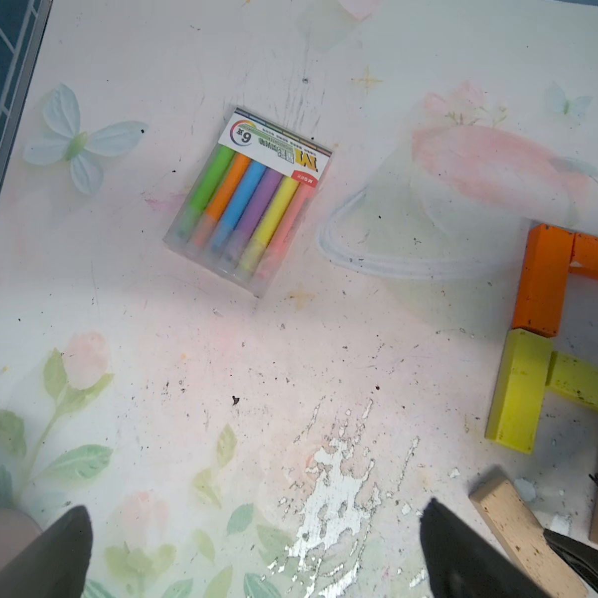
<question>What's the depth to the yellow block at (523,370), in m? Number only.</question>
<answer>0.273</answer>
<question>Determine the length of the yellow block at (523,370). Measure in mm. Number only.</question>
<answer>90</answer>
